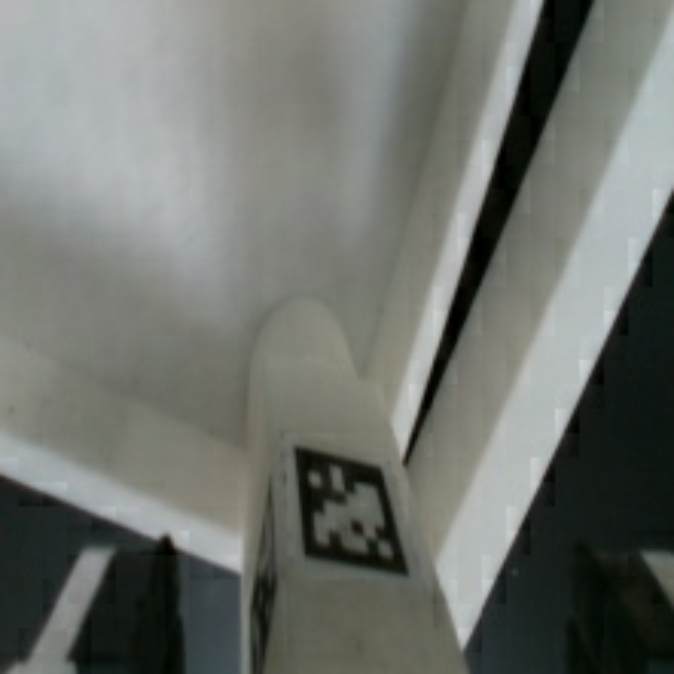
> Any idea how far the spot at (465,221) is from the spot at (394,556) (millimetres)? Leave out the unit.
57
> How far would I have to move to get from the spot at (154,114) to the spot at (477,629) in a straight line (millimetres)? Leave out the unit.
161
> How far are the spot at (53,547) and the spot at (324,86) from each other (millimetres)? Leave out the unit.
117
> Can you tell how far the spot at (465,221) is from the camera (millimetres)? Leave out the unit.
123
